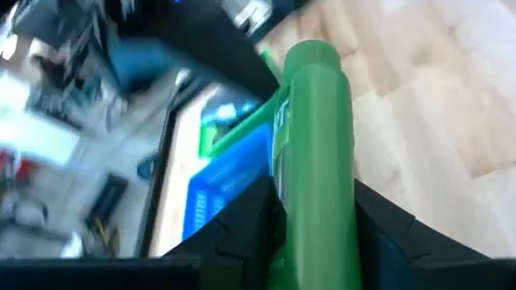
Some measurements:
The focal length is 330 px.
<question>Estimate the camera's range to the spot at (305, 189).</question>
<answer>About 81 mm from the camera.</answer>
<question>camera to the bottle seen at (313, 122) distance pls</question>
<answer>It's about 91 mm away.</answer>
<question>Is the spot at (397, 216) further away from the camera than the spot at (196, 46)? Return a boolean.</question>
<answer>false</answer>
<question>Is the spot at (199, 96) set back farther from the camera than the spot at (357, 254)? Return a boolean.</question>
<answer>true</answer>
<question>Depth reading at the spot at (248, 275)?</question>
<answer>Maybe 67 mm.</answer>
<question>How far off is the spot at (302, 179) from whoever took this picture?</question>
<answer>I'd estimate 83 mm.</answer>
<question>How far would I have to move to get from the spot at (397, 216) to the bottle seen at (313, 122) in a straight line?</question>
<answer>That's roughly 33 mm.</answer>
